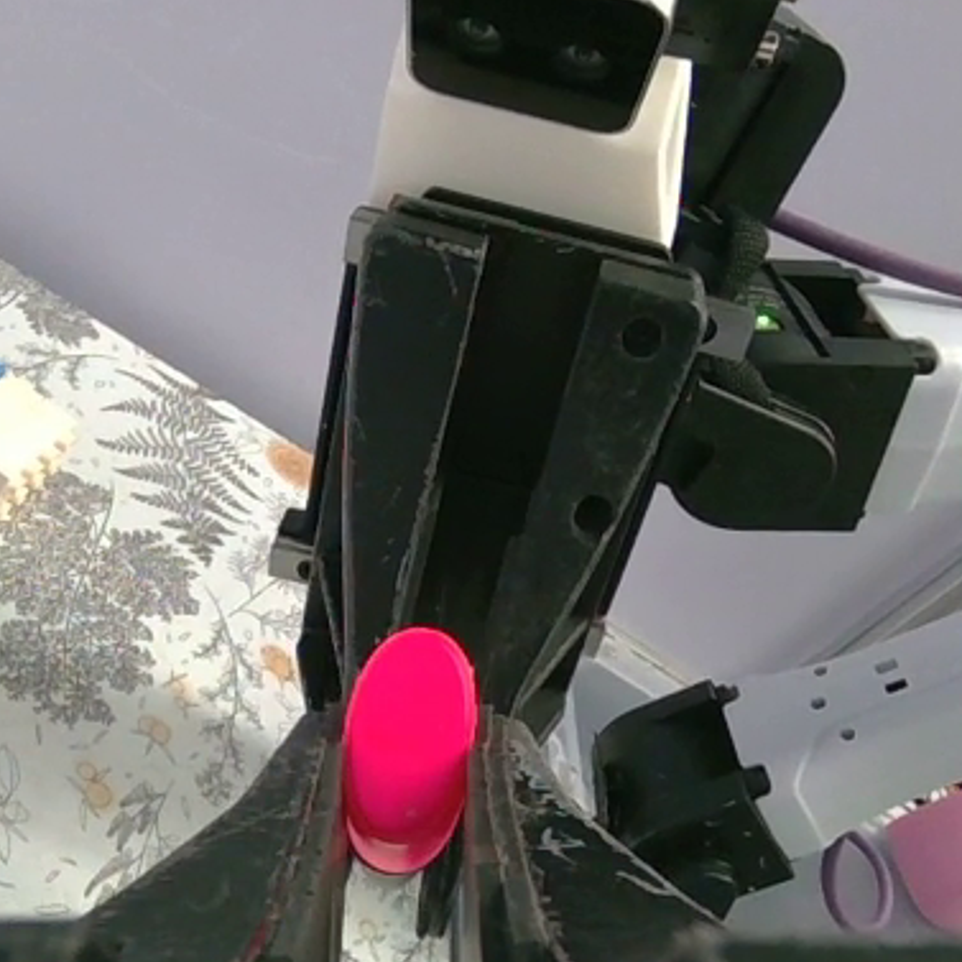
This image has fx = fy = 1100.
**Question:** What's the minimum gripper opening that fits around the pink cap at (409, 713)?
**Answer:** The pink cap at (409, 713): about 1.5 centimetres.

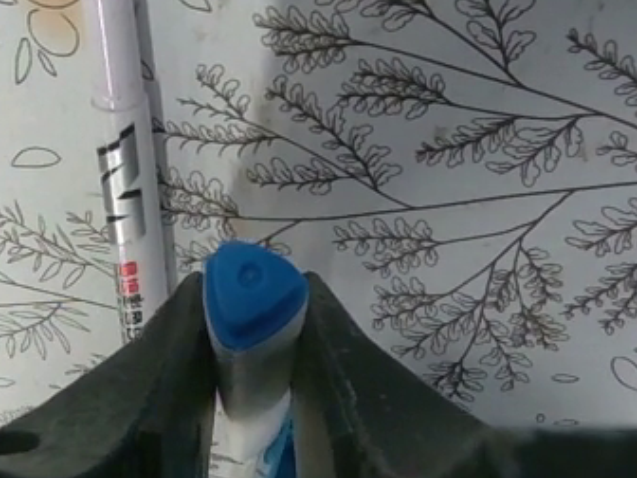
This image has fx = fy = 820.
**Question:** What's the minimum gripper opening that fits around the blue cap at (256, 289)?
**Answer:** The blue cap at (256, 289): about 1.5 centimetres.

